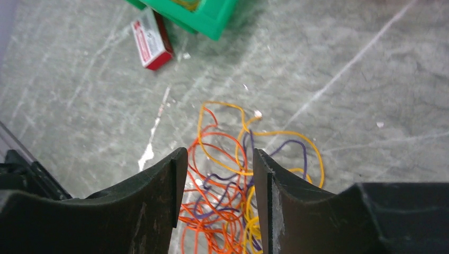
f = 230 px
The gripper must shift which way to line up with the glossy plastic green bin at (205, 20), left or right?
left
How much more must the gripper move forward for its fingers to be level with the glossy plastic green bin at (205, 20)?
about 12.1 cm
